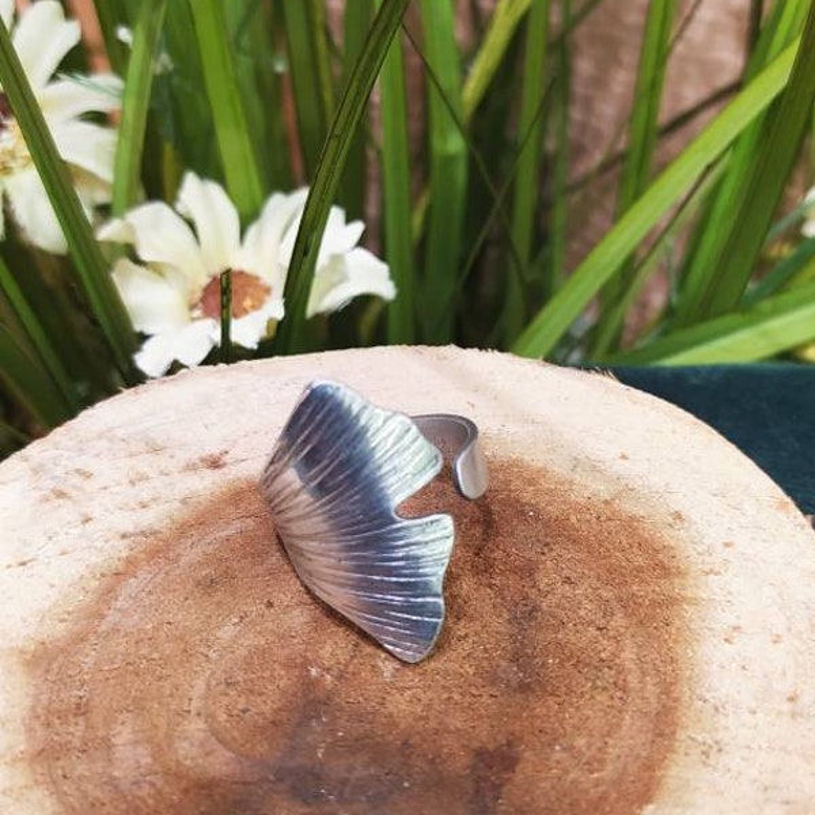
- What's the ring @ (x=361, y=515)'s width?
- 0.9 inches
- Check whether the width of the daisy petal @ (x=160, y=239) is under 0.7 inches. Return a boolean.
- true
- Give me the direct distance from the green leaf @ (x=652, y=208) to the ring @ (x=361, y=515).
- 2.8 inches
